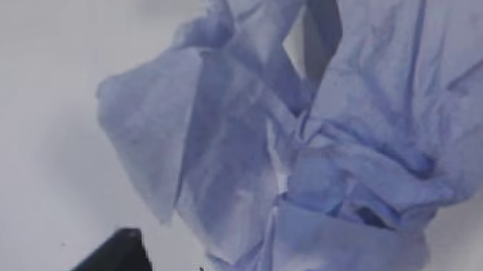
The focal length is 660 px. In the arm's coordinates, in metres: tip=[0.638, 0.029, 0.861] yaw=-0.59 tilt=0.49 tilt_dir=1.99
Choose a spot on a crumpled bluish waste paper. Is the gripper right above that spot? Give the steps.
Crumpled bluish waste paper: pixel (336, 147)
Spot straight below the gripper: (343, 222)
Error right in the image ≈ -0.003 m
Error up in the image ≈ 0.015 m
Image right, in the arm's axes = (cos(yaw), sin(yaw)) = (cos(-0.59), sin(-0.59)) = (0.831, -0.556)
Image up, in the arm's axes = (-sin(yaw), cos(yaw)) = (0.556, 0.831)
Move = error right × image right + error up × image up = -0.003 × (0.831, -0.556) + 0.015 × (0.556, 0.831) = (0.006, 0.014) m
New position = tip + move = (0.638, 0.029) + (0.006, 0.014) = (0.644, 0.043) m
Length of the move = √(0.006² + 0.014²) = 0.015 m
Lined up (within 0.02 m)? 0.015 < 0.02, so yes
